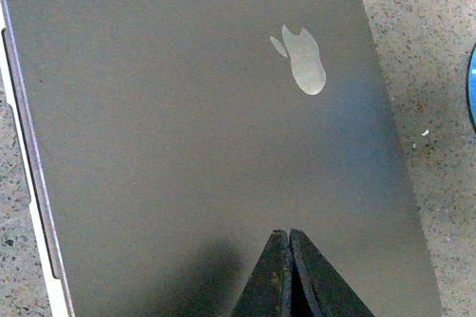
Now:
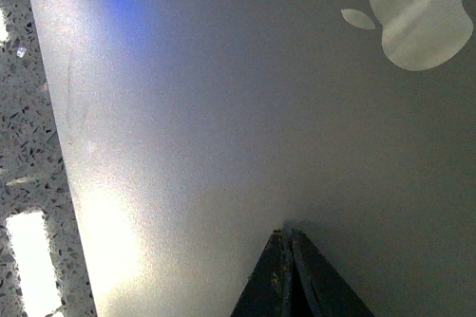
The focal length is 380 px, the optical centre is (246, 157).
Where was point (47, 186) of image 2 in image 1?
[10, 198]
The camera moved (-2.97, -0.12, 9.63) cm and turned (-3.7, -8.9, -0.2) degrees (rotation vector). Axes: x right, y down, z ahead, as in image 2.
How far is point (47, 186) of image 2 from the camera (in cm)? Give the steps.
Same point in image 1: (10, 198)
Lens distortion: small
Without the rotation = (10, 198) rotated by (3.7, 8.9, 0.2) degrees = (86, 170)
Parallax in x = 86 - 47 = 39 px
Pixels from centre = 86 - 246 = -160 px
Depth = (focal length * move right - pixels from centre * move ahead) / parallax = (380 * (-2.97) - (-160) * 9.63) / 39 = (-1128.6 - (-1540.8)) / 39 = 412.2 / 39 = 10.6 cm
